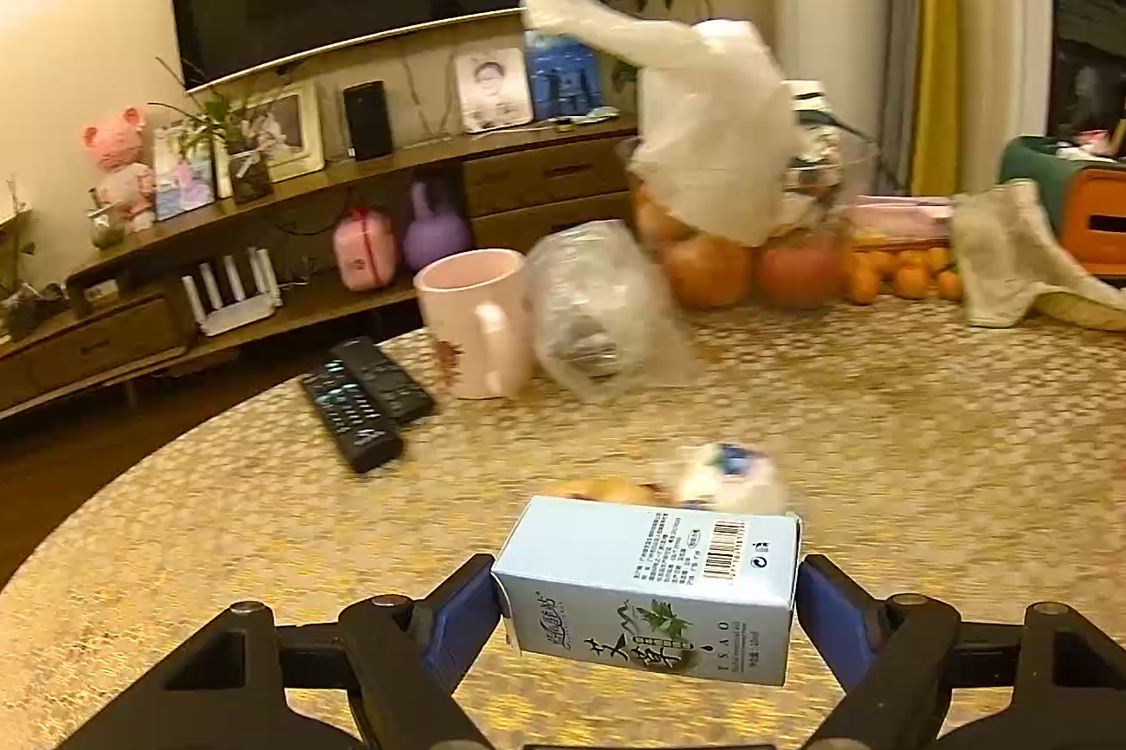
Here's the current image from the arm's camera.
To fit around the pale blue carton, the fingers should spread 3.8 cm.
